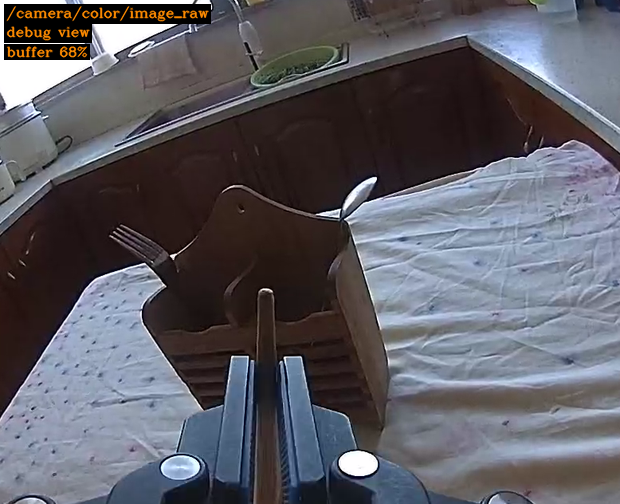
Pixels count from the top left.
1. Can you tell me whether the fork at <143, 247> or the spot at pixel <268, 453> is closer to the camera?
The spot at pixel <268, 453>.
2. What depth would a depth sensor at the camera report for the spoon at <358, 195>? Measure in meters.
0.329 meters.
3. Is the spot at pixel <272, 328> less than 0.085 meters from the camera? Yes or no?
No.
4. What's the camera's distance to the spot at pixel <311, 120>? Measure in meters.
1.376 meters.
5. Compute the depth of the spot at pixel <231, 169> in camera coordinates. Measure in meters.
1.474 meters.
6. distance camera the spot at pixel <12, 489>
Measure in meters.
0.387 meters.
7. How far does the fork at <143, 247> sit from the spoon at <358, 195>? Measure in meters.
0.165 meters.
